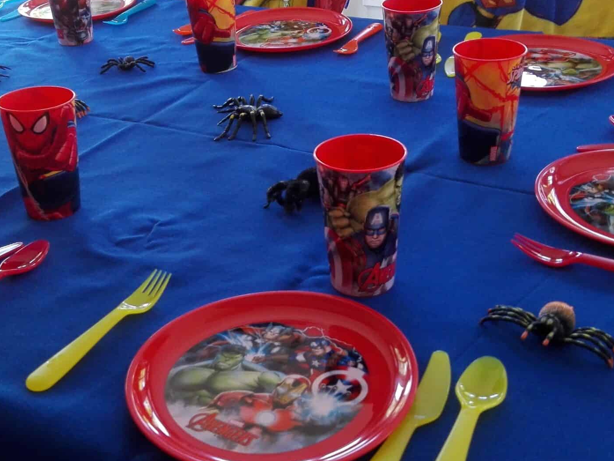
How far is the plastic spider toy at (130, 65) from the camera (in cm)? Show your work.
Edge pixels: (100, 67), (155, 65)
True size ~ 8.4 cm
Apparent size = sqrt((155 - 100)**2 + (67 - 65)**2) = 55 px
Focal length ~ 810 px
Distance from the camera = focal length * true size / apparent size = 810 * 8.4 / 55 = 123.7 cm
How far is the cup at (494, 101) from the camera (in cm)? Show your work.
Edge pixels: (489, 37), (489, 165)
True size ~ 14.2 cm
Apparent size = 165 - 37 = 128 px
Distance from the camera = focal length * true size / apparent size = 810 * 14.2 / 128 = 89.9 cm
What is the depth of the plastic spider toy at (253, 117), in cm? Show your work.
Edge pixels: (217, 112), (281, 111)
True size ~ 8.4 cm
Apparent size = sqrt((281 - 217)**2 + (112 - 111)**2) = 64 px
Distance from the camera = focal length * true size / apparent size = 810 * 8.4 / 64 = 106.3 cm
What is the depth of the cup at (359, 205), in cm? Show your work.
Edge pixels: (357, 133), (380, 295)
True size ~ 14.7 cm
Apparent size = sqrt((380 - 357)**2 + (295 - 133)**2) = 164 px
Distance from the camera = focal length * true size / apparent size = 810 * 14.7 / 164 = 72.6 cm
